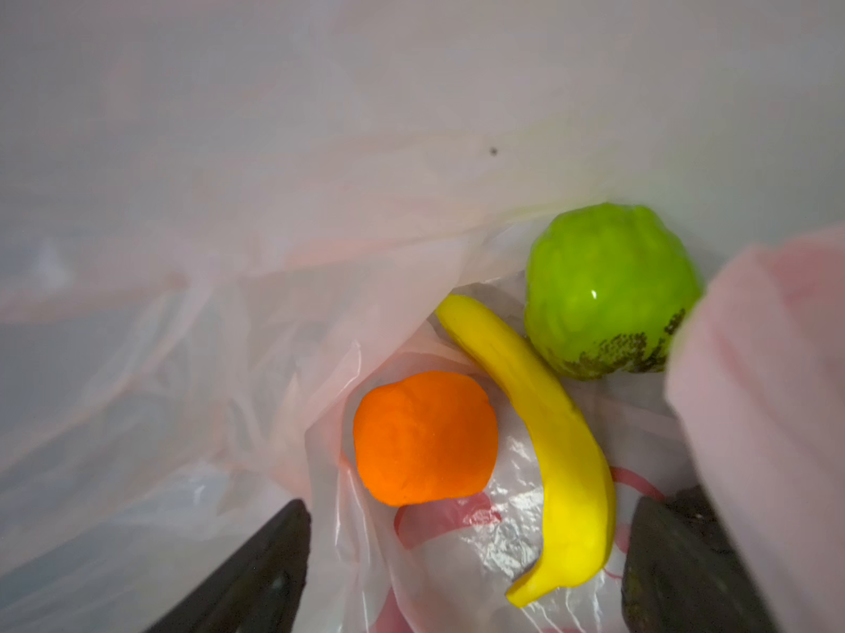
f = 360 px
Please compute the straight-line distance between the banana @ (x=554, y=440) and the tangerine @ (x=425, y=440). A rough figure will do. approximately 62 millimeters
Edge to edge, how wide is the tangerine? A rough figure will do. approximately 68 millimeters
What's the z-distance of the tangerine from the camera? A rough figure will do. approximately 154 millimeters
Along the viewing direction, how far away is the banana? A rough figure will do. approximately 170 millimeters
